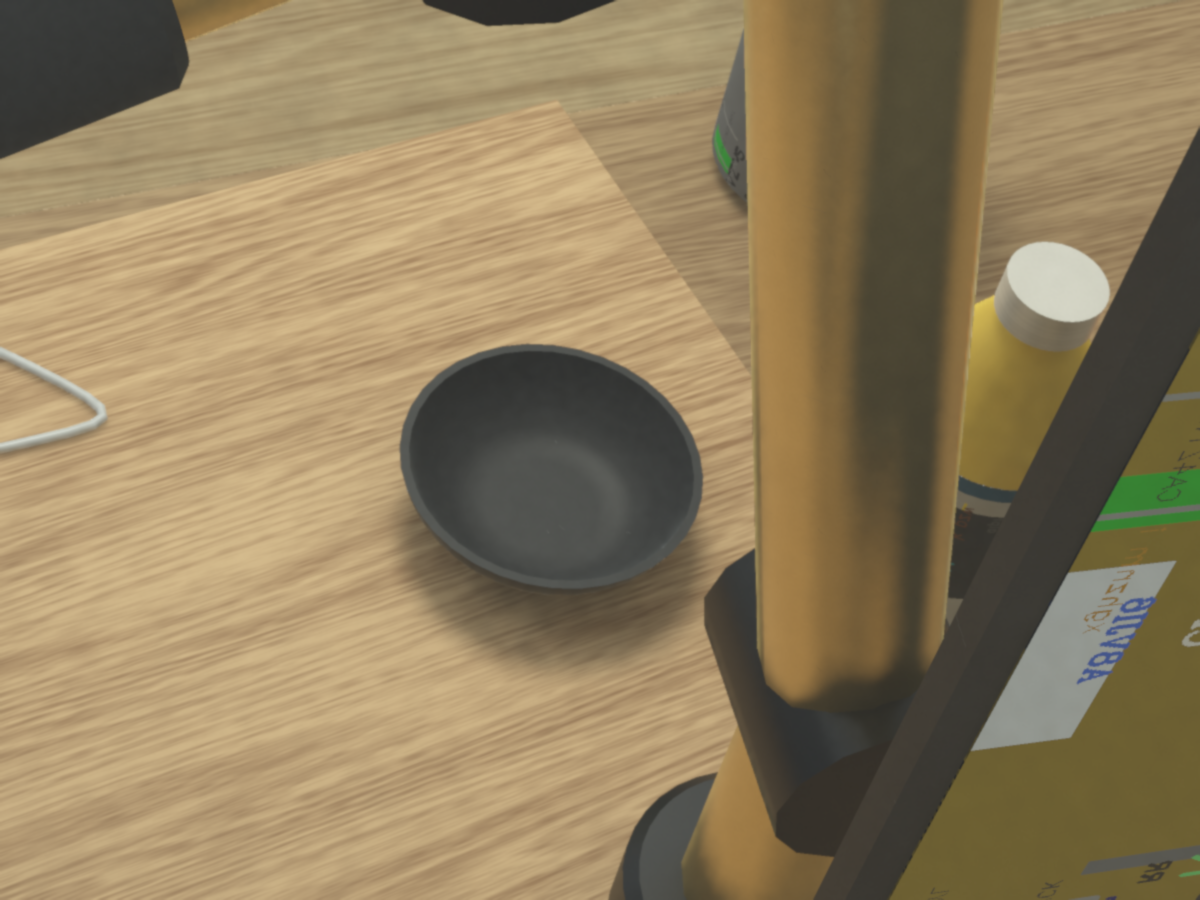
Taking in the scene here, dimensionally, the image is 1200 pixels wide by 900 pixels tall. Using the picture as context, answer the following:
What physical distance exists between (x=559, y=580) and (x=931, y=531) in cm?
24.4

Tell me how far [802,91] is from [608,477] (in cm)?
41.1

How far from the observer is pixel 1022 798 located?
0.46 m

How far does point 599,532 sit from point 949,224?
0.37m

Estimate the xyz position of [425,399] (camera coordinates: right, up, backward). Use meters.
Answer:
(-0.056, 0.016, -0.828)

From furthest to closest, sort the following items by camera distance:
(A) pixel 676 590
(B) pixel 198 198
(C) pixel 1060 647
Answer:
1. (B) pixel 198 198
2. (A) pixel 676 590
3. (C) pixel 1060 647

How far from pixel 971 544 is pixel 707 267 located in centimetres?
18.1

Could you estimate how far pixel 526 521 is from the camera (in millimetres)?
834

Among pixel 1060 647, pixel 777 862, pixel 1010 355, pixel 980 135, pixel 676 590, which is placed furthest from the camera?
pixel 676 590

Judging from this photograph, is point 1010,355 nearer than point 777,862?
No

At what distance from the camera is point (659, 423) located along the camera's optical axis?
846 millimetres

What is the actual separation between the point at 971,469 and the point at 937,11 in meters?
0.35

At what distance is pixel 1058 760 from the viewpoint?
0.45 meters

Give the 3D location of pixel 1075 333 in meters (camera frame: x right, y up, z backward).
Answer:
(0.134, 0.033, -0.733)

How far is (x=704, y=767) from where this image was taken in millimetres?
794

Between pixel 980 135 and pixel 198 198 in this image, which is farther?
pixel 198 198

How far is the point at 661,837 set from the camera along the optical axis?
2.412ft

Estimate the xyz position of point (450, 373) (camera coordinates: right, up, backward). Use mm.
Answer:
(-48, 25, -836)

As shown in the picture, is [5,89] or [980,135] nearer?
[5,89]

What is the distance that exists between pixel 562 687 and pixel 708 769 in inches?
2.03

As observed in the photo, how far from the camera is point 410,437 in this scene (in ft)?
2.68

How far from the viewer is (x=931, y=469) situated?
543 millimetres

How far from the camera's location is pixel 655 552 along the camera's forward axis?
2.674 ft
